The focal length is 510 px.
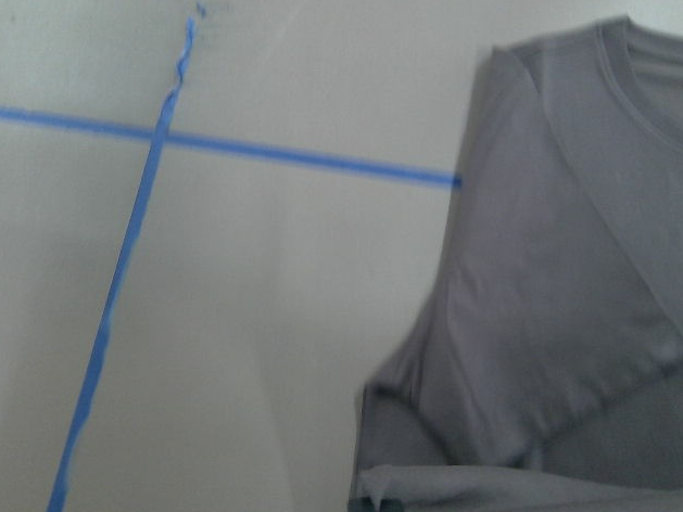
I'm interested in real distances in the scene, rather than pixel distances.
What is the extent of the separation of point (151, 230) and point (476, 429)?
0.257 metres

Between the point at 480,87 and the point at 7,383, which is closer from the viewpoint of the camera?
the point at 7,383

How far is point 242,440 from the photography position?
321mm

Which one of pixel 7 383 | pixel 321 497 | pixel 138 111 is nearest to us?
pixel 321 497

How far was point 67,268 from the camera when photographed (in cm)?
35.1

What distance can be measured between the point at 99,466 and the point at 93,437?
18 millimetres

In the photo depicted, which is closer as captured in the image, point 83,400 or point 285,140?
point 83,400

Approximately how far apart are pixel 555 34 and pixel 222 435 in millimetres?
383

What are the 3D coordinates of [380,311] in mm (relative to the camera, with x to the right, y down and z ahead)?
(26, 38, 341)

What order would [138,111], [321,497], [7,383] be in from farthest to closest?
[138,111] → [7,383] → [321,497]

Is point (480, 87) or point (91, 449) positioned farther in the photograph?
point (480, 87)

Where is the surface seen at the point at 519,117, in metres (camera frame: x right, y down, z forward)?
(0.131, -0.102, 0.373)

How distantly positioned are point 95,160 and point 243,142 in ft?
0.361

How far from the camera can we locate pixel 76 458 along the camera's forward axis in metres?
0.320

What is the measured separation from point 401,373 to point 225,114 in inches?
8.99

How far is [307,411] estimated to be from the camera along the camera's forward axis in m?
0.325

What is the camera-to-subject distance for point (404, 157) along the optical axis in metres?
0.369

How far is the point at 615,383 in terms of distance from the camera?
0.327 metres

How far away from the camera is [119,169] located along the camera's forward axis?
0.370m

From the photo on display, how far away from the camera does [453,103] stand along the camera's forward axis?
0.380 metres

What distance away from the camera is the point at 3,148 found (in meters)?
0.375

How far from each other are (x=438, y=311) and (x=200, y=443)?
17.6cm

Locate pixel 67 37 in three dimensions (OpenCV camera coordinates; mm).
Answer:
(-217, -173, 399)
